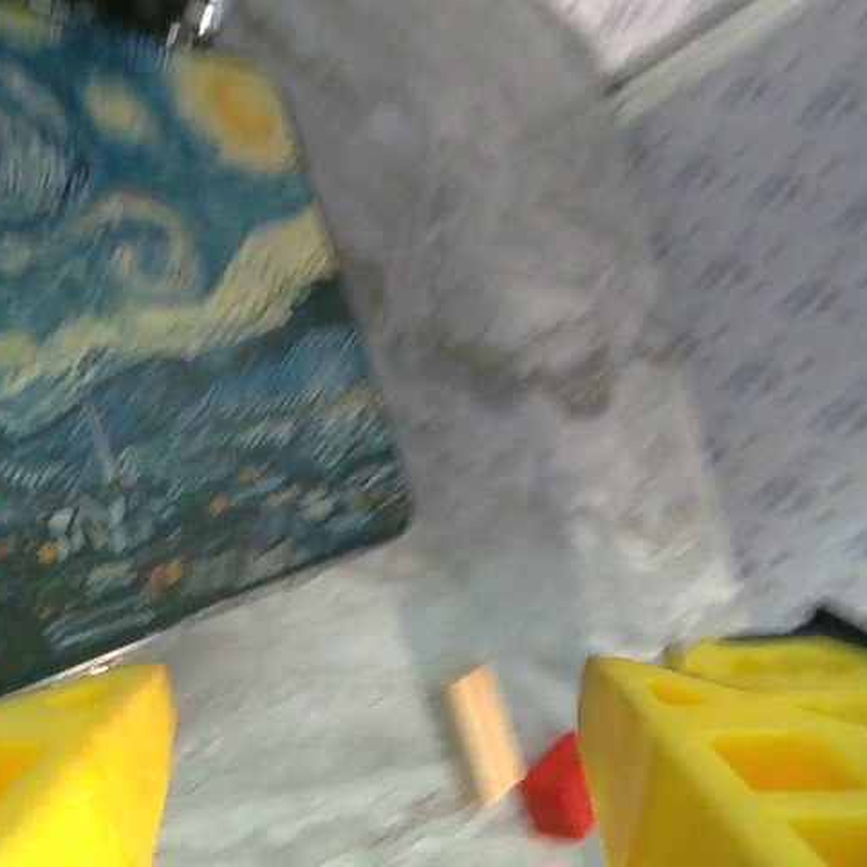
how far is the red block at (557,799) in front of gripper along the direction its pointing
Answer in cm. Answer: 17
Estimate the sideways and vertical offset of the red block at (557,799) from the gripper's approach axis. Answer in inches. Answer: 4 right; 10 down
